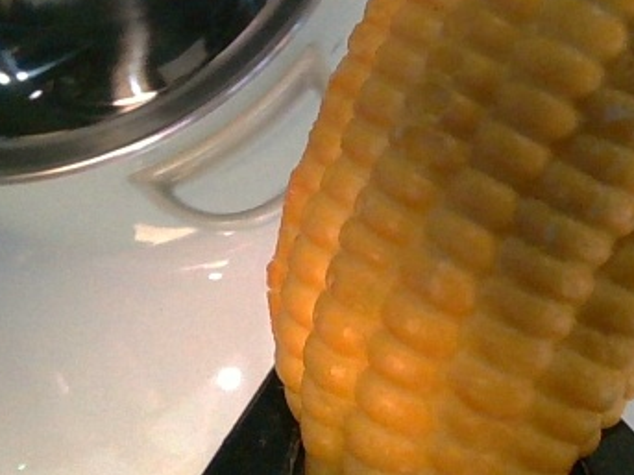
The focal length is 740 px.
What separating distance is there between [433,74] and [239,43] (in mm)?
172

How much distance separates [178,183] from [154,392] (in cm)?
14.7

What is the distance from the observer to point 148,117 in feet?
0.761

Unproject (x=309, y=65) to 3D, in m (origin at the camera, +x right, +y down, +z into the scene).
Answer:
(-0.002, -0.055, 0.233)

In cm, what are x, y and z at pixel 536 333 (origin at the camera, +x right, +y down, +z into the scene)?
(2.1, 0.9, 7.0)

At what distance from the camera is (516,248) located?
69mm

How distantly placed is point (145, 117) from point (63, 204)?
4.2cm

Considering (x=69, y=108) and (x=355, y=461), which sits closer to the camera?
(x=355, y=461)

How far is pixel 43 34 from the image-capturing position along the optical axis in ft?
1.130

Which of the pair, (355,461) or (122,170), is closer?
(355,461)

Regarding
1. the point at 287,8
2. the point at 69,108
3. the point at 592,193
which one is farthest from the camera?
the point at 69,108

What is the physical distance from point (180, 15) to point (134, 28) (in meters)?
0.023

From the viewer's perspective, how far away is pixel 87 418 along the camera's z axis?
35.8 cm

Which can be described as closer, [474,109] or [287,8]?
[474,109]

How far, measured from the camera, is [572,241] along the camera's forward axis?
0.223ft

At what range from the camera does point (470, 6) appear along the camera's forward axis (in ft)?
0.239

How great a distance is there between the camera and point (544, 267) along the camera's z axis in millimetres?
69

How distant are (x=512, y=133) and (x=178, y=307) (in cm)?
30.8

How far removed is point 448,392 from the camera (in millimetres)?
72

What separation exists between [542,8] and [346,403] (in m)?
0.044

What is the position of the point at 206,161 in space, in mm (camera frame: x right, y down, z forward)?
(-36, -25, 243)

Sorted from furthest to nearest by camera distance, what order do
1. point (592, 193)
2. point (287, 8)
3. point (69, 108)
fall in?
point (69, 108) > point (287, 8) > point (592, 193)

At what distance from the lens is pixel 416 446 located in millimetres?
73
